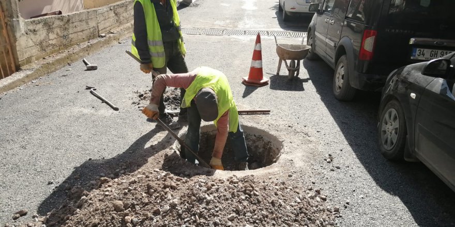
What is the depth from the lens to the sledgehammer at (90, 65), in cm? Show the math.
Edges: (82, 60), (97, 68)
Physical size across the view ~ 40.8 cm
Size in the image = sqrt((97 - 82)**2 + (68 - 60)**2) = 17 px
Focal length ~ 350 px
Depth = focal length * physical size / size in the image = 350 * 40.8 / 17 = 840.0 cm
